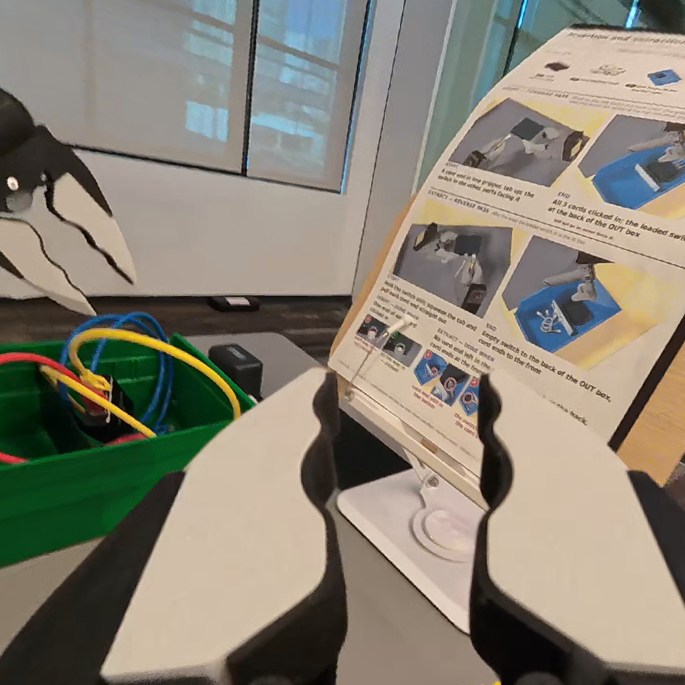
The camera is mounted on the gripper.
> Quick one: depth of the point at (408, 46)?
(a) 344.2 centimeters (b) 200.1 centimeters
a
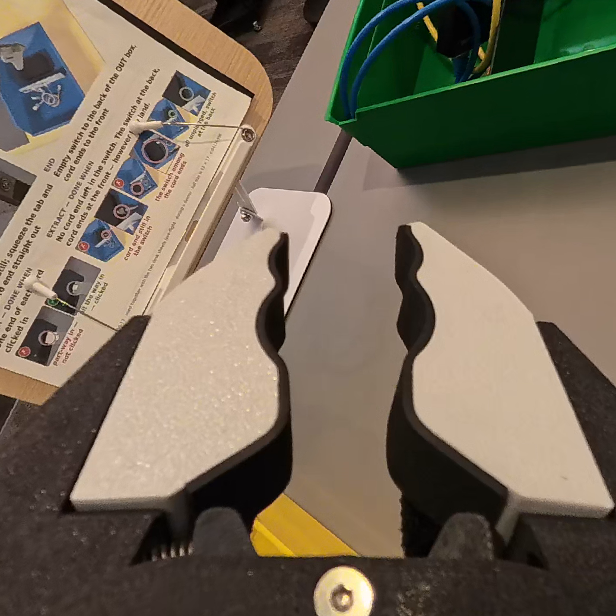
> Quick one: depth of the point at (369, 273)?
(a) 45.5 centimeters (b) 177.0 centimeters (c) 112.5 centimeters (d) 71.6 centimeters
a
